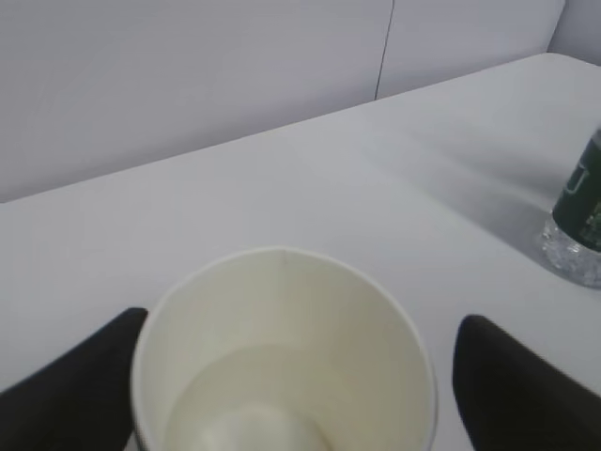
**Question:** Is the gripper going to be short of the bottle even after moving 98 mm in the direction it points?
**Answer:** Yes

**Question:** Is the bottle left or right of the gripper, and by how much, in millimetres? Roughly is fine.
**Answer:** right by 155

